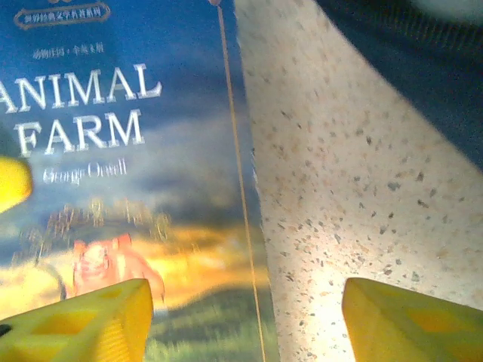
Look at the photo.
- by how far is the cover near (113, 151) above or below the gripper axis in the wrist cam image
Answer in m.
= 0.029 up
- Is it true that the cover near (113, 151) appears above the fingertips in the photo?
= yes
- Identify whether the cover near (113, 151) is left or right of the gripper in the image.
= left
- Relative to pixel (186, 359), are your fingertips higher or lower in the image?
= higher
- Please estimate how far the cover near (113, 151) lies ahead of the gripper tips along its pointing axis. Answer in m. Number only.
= 0.052
